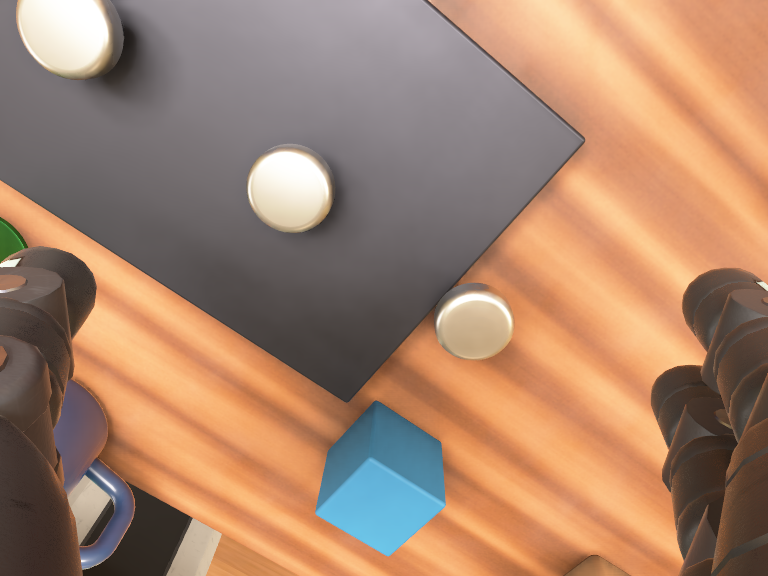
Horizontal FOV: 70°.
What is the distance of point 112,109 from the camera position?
0.241m

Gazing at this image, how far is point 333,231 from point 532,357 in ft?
0.426

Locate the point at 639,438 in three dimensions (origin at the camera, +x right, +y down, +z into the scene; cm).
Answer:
(14.9, 8.8, 31.8)

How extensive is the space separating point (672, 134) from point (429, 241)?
0.120 meters

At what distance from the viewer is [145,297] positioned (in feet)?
0.969

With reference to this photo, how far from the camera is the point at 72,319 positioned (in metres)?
0.135

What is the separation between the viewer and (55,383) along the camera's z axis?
0.342 ft

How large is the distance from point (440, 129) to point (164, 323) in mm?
182

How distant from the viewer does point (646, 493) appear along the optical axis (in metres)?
0.335

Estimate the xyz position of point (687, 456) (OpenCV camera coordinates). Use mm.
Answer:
(69, 39, 125)

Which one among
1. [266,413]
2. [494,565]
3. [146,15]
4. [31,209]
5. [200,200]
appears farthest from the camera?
[494,565]

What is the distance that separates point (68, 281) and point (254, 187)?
0.316ft

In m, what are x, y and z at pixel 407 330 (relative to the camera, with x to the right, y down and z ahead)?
(0.012, 0.022, 0.279)

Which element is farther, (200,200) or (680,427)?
(200,200)

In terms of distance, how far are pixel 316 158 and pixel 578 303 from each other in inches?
6.15

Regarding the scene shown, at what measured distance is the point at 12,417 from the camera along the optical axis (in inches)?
3.29

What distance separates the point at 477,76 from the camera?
22.8cm

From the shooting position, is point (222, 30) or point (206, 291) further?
point (206, 291)

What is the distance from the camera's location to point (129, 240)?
0.872 feet

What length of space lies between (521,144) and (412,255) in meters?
0.070

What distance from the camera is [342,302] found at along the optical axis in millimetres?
274

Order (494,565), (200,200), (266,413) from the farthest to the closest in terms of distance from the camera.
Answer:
(494,565), (266,413), (200,200)

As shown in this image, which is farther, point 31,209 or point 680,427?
point 31,209
